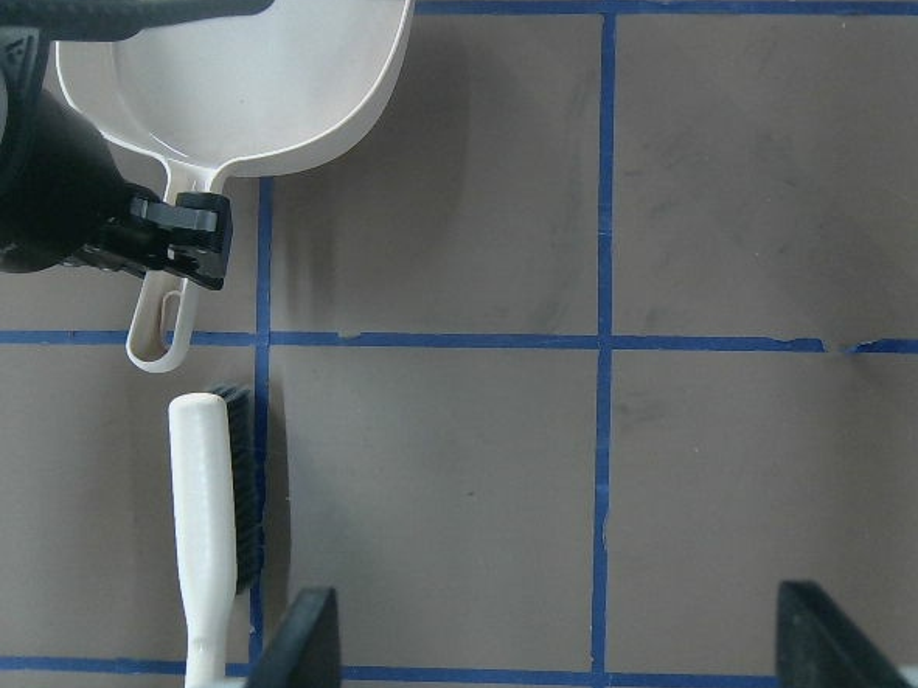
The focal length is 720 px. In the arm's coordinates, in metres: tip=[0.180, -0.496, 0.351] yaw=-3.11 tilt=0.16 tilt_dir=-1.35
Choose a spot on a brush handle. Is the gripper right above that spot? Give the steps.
Brush handle: pixel (198, 416)
Going straight down, the gripper lands at: (535, 453)
Gap right in the picture ≈ -0.215 m
Gap up in the picture ≈ 0.032 m
Picture right, in the arm's axes = (cos(yaw), sin(yaw)) = (cos(-3.11), sin(-3.11)) = (-1.000, -0.032)
Picture up, in the arm's axes = (-sin(yaw), cos(yaw)) = (0.032, -1.000)
Move = gap right · picture right + gap up · picture up = -0.215 · (-1.000, -0.032) + 0.032 · (0.032, -1.000) = (0.216, -0.025) m
Goal = tip + move = (0.180, -0.496) + (0.216, -0.025) = (0.396, -0.521) m
Length of the move = √(0.216² + (-0.025)²) = 0.217 m
Lined up (within 0.02 m)? 0.217 ≥ 0.02, so no
